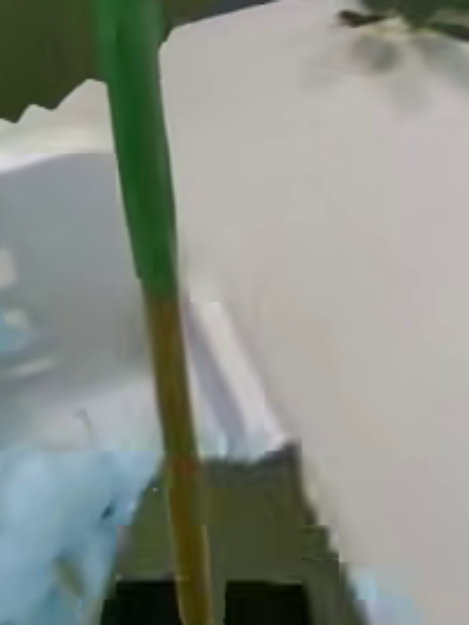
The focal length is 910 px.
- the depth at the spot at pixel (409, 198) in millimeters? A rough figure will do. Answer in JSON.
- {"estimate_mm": 482}
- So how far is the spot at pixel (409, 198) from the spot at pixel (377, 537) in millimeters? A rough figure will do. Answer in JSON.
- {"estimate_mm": 181}
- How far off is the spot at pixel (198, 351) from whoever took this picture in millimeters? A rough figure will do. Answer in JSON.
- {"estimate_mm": 398}
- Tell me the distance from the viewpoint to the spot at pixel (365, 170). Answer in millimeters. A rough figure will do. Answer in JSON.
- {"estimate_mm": 491}
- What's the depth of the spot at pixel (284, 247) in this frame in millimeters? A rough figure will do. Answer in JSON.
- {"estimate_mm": 463}
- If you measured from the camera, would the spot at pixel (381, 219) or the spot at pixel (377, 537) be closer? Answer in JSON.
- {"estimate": "spot at pixel (377, 537)"}
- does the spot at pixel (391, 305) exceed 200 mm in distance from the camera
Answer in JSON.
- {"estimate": true}
